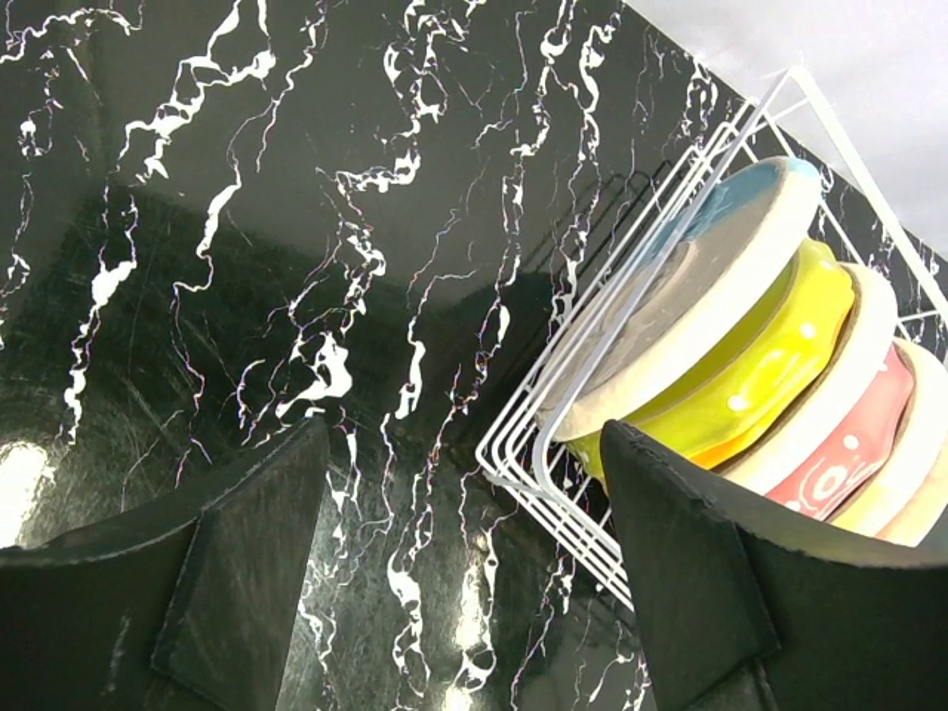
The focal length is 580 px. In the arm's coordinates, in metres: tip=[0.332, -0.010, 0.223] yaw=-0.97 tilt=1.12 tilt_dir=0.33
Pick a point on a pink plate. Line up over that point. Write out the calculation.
Pink plate: at (850, 455)
Going straight down, the gripper lands at: (288, 451)
Gap right in the image ≈ 0.236 m
Gap up in the image ≈ -0.001 m
Image right, in the arm's axes = (cos(yaw), sin(yaw)) = (cos(-0.97), sin(-0.97)) = (0.565, -0.825)
Image up, in the arm's axes = (-sin(yaw), cos(yaw)) = (0.825, 0.565)
Move = gap right · image right + gap up · image up = 0.236 · (0.565, -0.825) + (-0.001) · (0.825, 0.565) = (0.133, -0.195) m
New position = tip + move = (0.332, -0.010) + (0.133, -0.195) = (0.465, -0.205) m
Length of the move = √(0.133² + (-0.195)²) = 0.236 m
Lined up before the move (within 0.02 m)? 0.236 ≥ 0.02, so no
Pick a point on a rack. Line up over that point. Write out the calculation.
Rack: at (560, 496)
Going straight down, the gripper lands at: (288, 451)
Gap right in the image ≈ 0.106 m
Gap up in the image ≈ -0.022 m
Image right, in the arm's axes = (cos(yaw), sin(yaw)) = (cos(-0.97), sin(-0.97)) = (0.565, -0.825)
Image up, in the arm's axes = (-sin(yaw), cos(yaw)) = (0.825, 0.565)
Move = gap right · image right + gap up · image up = 0.106 · (0.565, -0.825) + (-0.022) · (0.825, 0.565) = (0.042, -0.100) m
New position = tip + move = (0.332, -0.010) + (0.042, -0.100) = (0.374, -0.110) m
Length of the move = √(0.042² + (-0.100)²) = 0.108 m
Lined up before the move (within 0.02 m)? 0.108 ≥ 0.02, so no
